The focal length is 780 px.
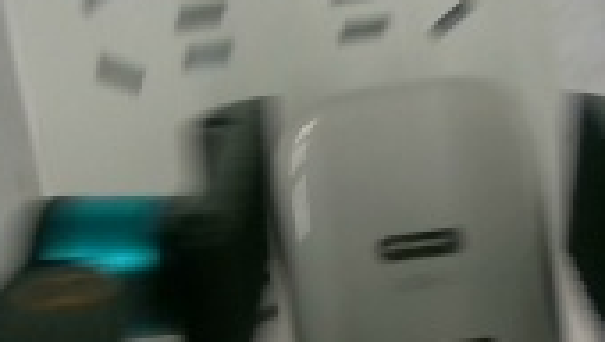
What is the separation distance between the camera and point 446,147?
9.3cm

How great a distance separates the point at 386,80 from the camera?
124 millimetres

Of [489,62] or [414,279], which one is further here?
[489,62]

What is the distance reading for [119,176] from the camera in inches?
5.01

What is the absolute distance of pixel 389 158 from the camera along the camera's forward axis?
9.4 centimetres

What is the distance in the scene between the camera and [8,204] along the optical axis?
158 mm

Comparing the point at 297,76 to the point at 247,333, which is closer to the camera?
the point at 247,333

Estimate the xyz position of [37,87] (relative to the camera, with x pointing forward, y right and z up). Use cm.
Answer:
(12.7, -4.2, 1.3)

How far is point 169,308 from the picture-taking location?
0.265ft

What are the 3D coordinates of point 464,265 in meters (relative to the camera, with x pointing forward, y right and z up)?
(0.092, 0.020, -0.011)

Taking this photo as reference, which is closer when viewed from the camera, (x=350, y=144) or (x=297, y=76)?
(x=350, y=144)

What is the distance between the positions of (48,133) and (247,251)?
0.055m

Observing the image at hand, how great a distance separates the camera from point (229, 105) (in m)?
0.124

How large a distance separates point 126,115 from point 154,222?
0.048m

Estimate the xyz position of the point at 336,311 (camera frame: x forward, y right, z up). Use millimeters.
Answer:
(96, 4, -18)

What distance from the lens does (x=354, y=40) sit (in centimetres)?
12.4

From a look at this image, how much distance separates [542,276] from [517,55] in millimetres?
44

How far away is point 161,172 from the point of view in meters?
0.127

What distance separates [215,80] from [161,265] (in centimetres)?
5.1

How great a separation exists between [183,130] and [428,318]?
0.175ft

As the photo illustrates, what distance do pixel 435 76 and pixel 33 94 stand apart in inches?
2.53
